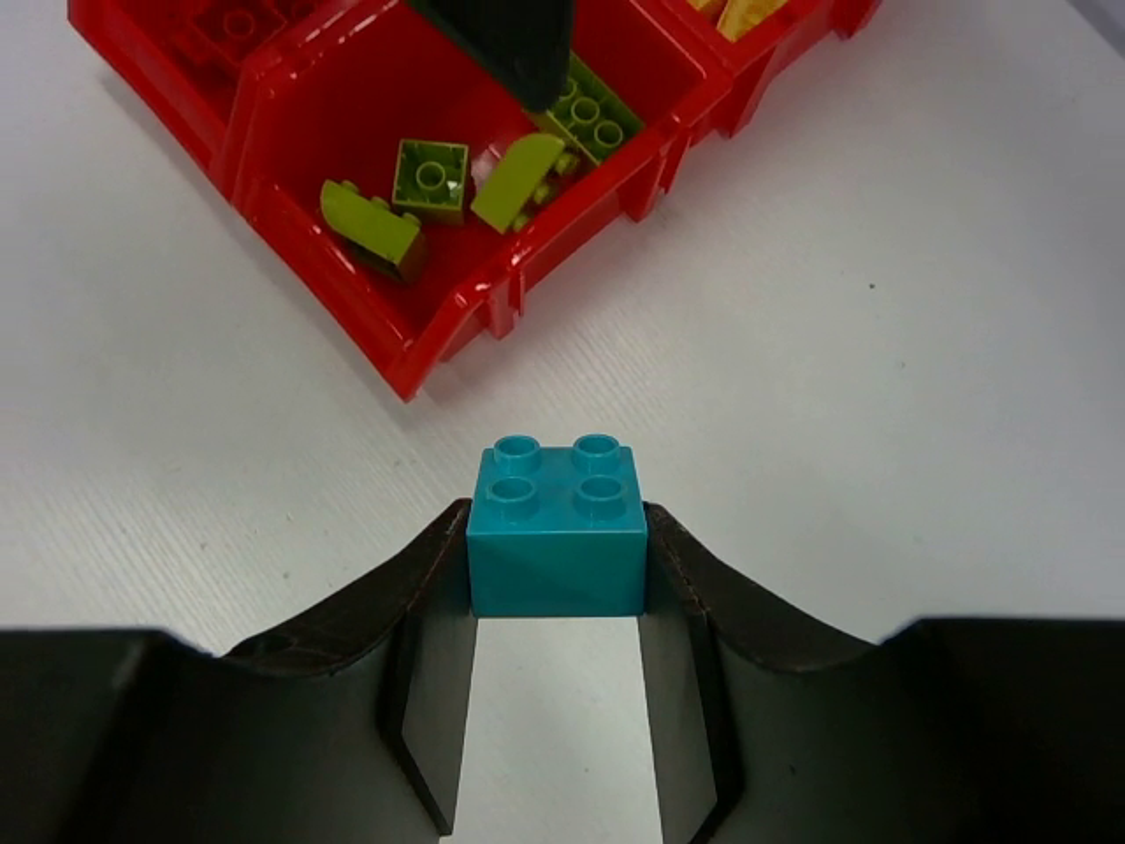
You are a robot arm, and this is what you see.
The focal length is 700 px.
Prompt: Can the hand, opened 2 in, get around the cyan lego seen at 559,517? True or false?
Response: true

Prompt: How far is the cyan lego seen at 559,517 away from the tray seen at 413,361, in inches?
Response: 6.6 in

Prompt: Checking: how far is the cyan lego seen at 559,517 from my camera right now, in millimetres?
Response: 122 mm

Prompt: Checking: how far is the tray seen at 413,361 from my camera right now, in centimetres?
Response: 27.4 cm

